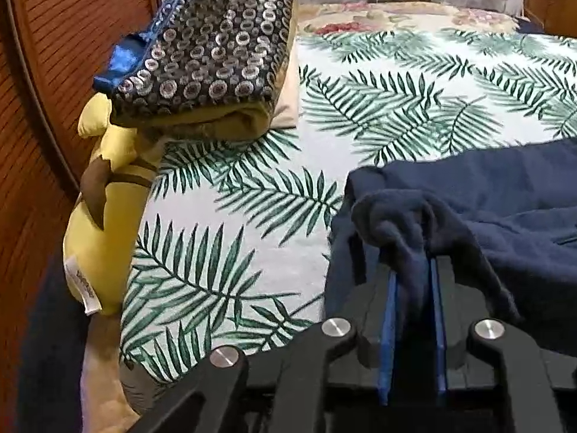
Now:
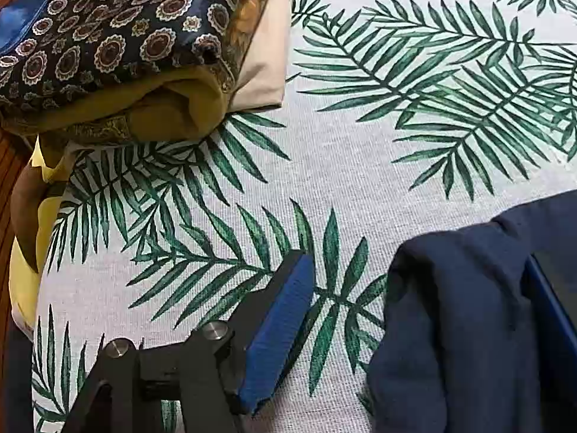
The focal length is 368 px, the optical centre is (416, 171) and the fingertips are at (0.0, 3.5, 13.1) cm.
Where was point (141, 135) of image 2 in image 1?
[218, 135]
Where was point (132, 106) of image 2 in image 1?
[218, 119]
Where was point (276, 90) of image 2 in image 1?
[294, 119]
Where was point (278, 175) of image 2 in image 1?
[295, 157]
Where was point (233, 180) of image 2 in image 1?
[273, 158]
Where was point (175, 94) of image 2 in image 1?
[245, 115]
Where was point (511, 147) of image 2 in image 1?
[411, 149]
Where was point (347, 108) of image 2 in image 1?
[330, 129]
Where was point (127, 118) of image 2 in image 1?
[213, 125]
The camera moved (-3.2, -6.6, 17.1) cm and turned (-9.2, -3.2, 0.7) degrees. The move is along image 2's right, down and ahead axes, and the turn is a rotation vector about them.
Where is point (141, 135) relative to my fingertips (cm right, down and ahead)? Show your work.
Match in image 1: (218, 135)
Lens distortion: too large to triangulate
Depth by eye ≈ 15.5 cm
Right of the camera ≈ -14.7 cm
Down from the camera ≈ -1.9 cm
From the fingertips = (right, down, depth) − fingertips = (-14.7, -1.9, 15.5) − (0.0, 3.5, 13.1) = (-14.7, -5.4, 2.4) cm
Would closing now pinch that exact spot? no
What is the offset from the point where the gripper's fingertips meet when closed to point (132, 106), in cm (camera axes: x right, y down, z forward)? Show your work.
Match in image 1: (218, 119)
Lens distortion: too large to triangulate
Depth by eye ≈ 14.0 cm
Right of the camera ≈ -14.1 cm
Down from the camera ≈ -3.2 cm
From the fingertips = (right, down, depth) − fingertips = (-14.1, -3.2, 14.0) − (0.0, 3.5, 13.1) = (-14.1, -6.7, 0.9) cm
Would closing now pinch that exact spot? no
